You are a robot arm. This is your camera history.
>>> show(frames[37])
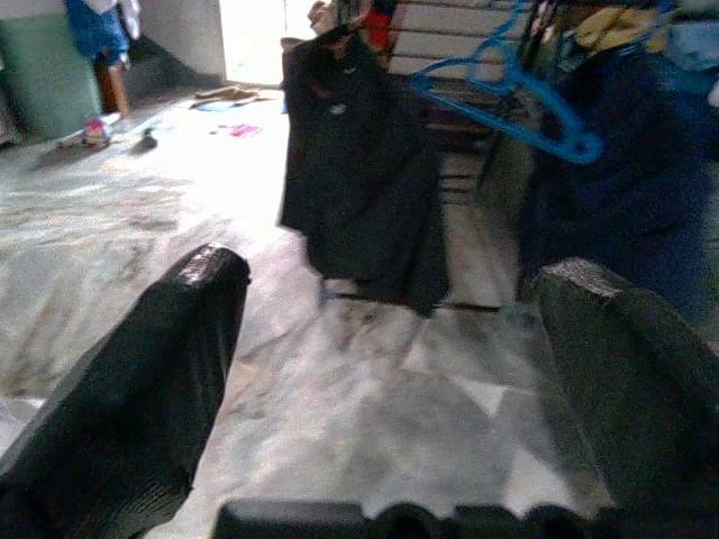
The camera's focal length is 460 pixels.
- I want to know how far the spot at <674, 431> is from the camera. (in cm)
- roughly 6.4 cm
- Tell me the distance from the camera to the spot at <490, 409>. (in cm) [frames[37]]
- roughly 102.6 cm
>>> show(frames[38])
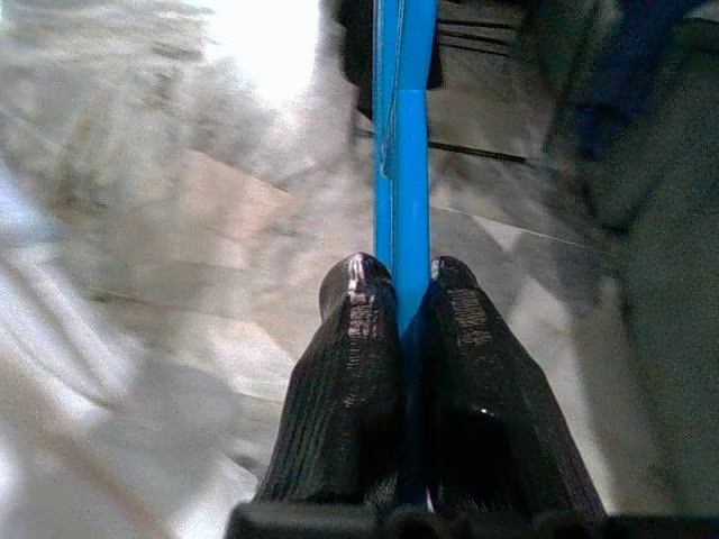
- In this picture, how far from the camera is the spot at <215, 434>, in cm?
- roughly 78.6 cm
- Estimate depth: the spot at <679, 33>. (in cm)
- roughly 87.4 cm
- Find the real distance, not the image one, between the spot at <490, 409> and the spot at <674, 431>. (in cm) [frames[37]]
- roughly 104.0 cm
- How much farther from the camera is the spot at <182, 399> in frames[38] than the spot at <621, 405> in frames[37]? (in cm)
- 73.8 cm
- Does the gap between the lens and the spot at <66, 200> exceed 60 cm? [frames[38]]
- yes
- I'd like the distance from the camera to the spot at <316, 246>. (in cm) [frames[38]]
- roughly 103.7 cm
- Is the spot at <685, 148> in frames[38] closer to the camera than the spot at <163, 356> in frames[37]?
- no
